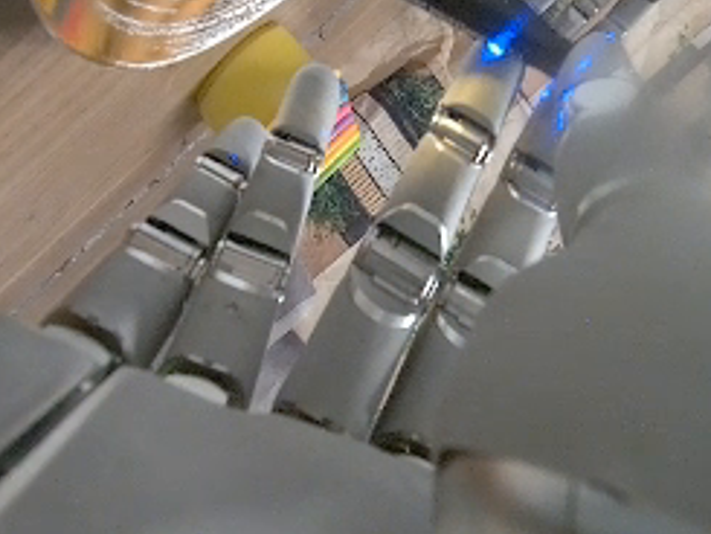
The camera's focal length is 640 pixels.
The camera is separated from the surface at (108, 103) by 27cm.
Of the pair the surface at (375, 13) and the surface at (378, 111), the one farther out is the surface at (378, 111).
Looking through the camera, the surface at (375, 71) is about 77cm away.
The estimated depth of the surface at (88, 88) from the camera is 24cm.
In the real scene, the surface at (375, 13) and the surface at (378, 111) are separated by 15cm, point to point.
Seen from the camera, of the surface at (27, 248) and the surface at (7, 300) the further one is the surface at (7, 300).
The 3D distance between the surface at (7, 300) and the surface at (375, 71) comes to 50cm.
